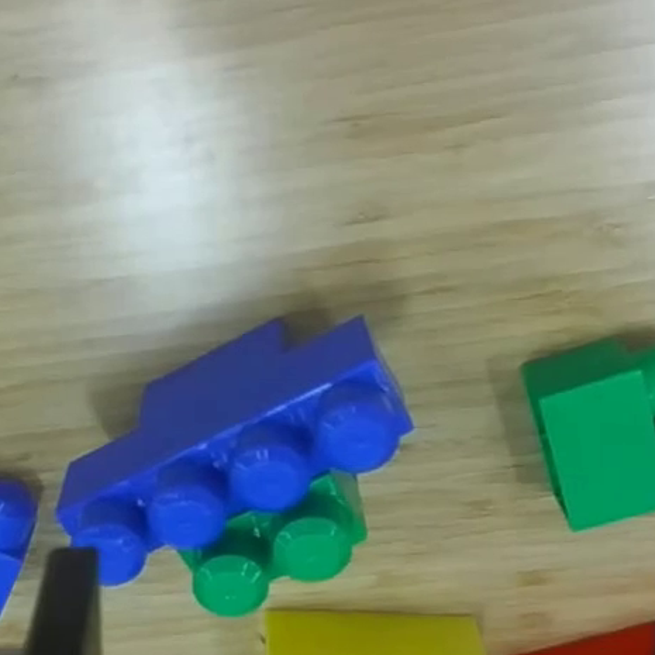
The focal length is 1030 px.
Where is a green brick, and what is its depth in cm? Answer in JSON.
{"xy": [623, 440], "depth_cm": 39.3}
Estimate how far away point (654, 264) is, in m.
0.391
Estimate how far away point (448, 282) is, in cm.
39.9
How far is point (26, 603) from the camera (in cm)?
48.5
